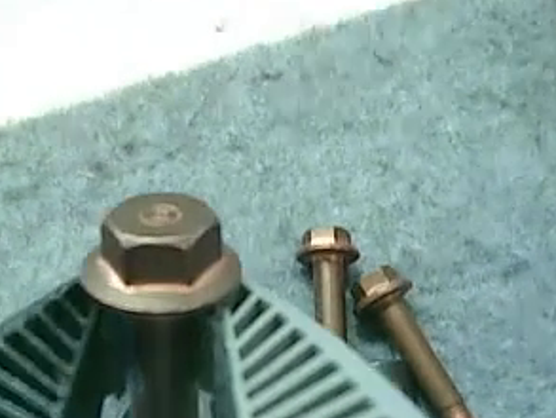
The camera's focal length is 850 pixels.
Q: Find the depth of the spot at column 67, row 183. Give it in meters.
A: 0.307 meters
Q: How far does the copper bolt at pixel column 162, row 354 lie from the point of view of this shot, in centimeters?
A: 11.0 centimeters
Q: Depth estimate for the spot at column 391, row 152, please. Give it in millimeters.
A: 309 millimeters
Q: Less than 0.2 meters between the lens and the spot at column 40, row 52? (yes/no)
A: no
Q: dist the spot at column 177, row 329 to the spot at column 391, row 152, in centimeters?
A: 21.1 centimeters
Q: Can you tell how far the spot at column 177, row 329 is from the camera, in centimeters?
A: 10.7 centimeters
